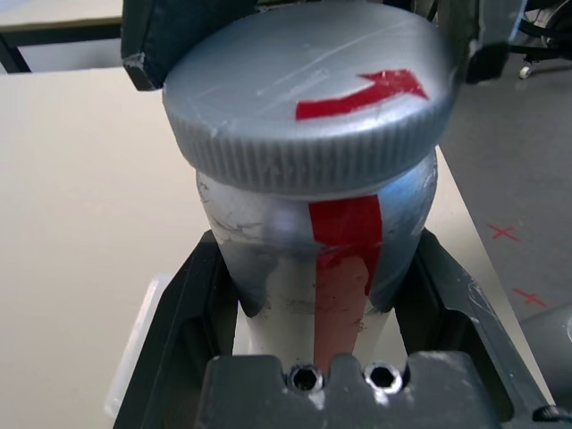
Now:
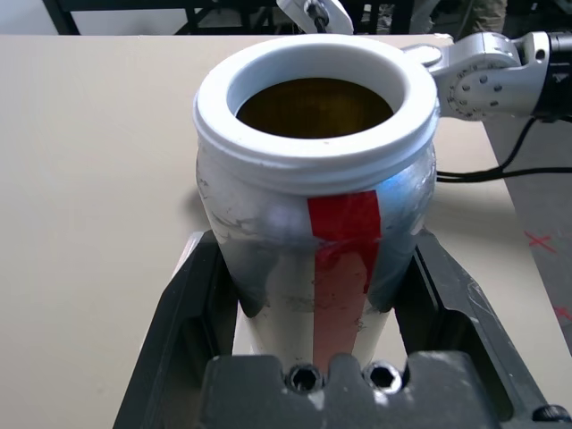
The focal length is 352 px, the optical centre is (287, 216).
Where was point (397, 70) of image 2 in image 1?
moved
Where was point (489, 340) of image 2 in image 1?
on the gripper
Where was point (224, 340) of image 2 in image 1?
on the gripper
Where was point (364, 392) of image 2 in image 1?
on the gripper
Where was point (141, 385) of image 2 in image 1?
on the gripper
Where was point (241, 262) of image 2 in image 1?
on the gripper
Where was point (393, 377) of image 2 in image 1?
on the gripper
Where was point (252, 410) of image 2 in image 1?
on the gripper
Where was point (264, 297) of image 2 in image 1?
on the gripper
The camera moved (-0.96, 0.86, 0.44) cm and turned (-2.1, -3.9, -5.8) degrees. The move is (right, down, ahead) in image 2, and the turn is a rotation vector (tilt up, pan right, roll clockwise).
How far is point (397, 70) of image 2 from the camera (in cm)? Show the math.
Match in image 1: it moved, so can't triangulate
Estimated depth ≈ 8.2 cm
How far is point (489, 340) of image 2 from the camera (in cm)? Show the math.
Match in image 1: it moves with the camera, so can't triangulate
Estimated depth ≈ 7.6 cm
